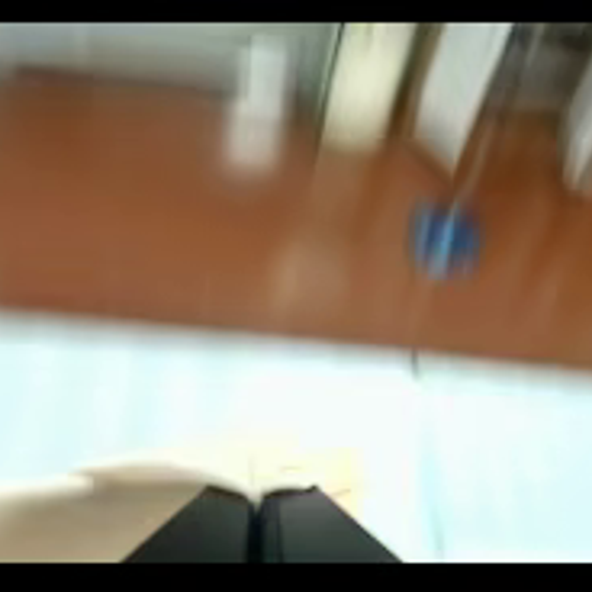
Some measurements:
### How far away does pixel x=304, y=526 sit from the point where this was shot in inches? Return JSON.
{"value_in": 5.8}

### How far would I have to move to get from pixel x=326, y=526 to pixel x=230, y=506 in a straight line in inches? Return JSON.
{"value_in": 0.9}

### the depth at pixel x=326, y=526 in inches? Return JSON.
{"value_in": 5.7}

